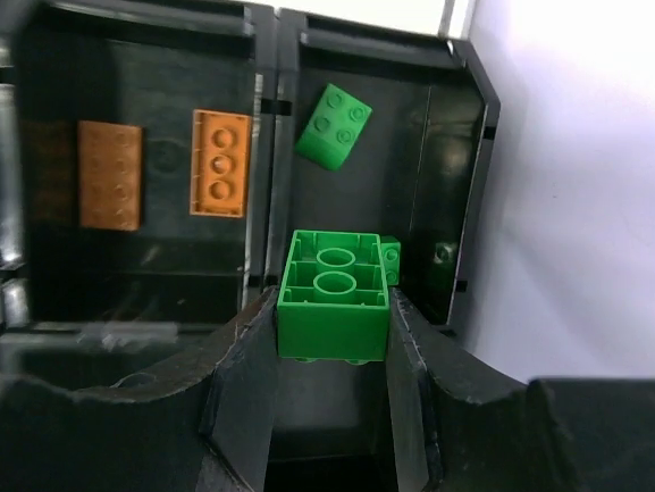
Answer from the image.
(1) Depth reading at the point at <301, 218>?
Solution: approximately 0.310 metres
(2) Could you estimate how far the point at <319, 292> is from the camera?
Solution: approximately 0.131 metres
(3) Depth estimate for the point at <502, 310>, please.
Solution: approximately 0.263 metres
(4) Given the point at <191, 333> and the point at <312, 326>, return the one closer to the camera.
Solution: the point at <312, 326>
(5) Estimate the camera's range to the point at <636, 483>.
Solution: approximately 0.028 metres
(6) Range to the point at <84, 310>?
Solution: approximately 0.240 metres
